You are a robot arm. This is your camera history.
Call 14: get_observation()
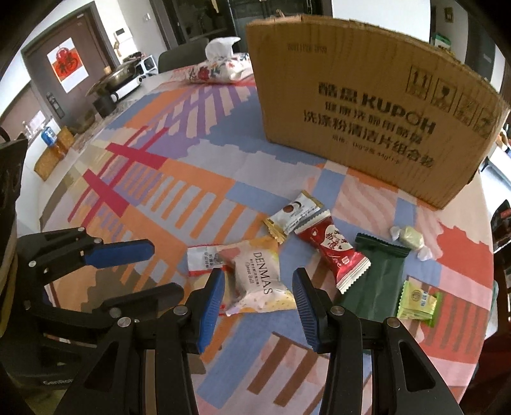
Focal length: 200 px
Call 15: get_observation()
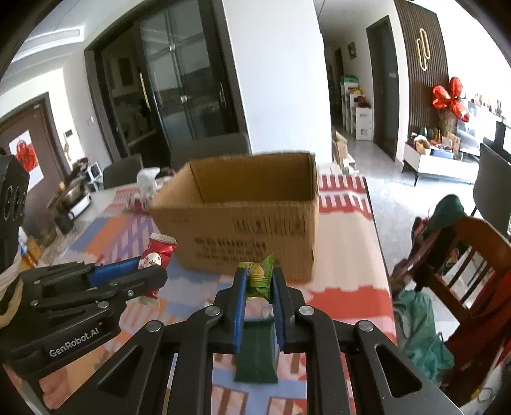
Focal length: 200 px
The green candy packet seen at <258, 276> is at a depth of 10.8 cm.
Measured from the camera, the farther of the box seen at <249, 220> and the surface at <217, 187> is the surface at <217, 187>.
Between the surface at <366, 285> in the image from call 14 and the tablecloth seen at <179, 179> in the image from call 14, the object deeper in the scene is the tablecloth seen at <179, 179> in the image from call 14.
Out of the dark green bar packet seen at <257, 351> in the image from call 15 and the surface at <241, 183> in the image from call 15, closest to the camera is the dark green bar packet seen at <257, 351> in the image from call 15.
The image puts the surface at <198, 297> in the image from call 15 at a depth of 29.3 cm.
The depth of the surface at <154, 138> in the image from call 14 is 30.3 cm.
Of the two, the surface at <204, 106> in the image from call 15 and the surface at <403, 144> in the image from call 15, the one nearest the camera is the surface at <204, 106> in the image from call 15.
